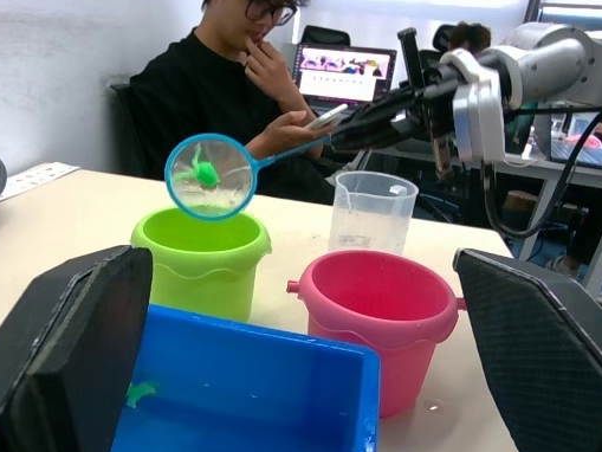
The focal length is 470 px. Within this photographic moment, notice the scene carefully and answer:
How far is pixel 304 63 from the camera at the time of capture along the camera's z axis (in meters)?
1.520

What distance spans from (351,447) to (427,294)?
14.5 centimetres

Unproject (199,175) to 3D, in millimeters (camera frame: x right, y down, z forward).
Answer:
(-80, -39, 365)

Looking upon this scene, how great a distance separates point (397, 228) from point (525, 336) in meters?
0.358

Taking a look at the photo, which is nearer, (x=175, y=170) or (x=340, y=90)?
(x=175, y=170)

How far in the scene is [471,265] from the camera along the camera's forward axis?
0.304ft

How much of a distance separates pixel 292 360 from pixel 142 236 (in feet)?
0.492

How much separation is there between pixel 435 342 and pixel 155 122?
2.599 ft

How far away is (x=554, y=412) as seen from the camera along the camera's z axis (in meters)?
0.066

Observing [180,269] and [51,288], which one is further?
[180,269]

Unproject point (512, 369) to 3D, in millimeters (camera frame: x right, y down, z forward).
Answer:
(35, 24, 76)

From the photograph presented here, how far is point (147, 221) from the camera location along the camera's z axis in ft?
1.153

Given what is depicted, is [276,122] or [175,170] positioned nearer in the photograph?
[175,170]

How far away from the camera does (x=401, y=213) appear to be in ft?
1.347

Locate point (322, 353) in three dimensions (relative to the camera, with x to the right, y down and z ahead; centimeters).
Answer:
(1.2, 7.2, 26.2)

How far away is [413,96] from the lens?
1.095ft

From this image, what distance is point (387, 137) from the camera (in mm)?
359

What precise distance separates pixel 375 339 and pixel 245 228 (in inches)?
5.74

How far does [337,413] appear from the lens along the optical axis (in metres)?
0.269

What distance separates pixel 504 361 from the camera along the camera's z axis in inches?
3.10

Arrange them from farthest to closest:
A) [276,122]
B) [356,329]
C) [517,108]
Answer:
[276,122] → [517,108] → [356,329]

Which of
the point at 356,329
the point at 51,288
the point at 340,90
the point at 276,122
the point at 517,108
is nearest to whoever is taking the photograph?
the point at 51,288

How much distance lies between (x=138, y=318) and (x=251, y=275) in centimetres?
26.5
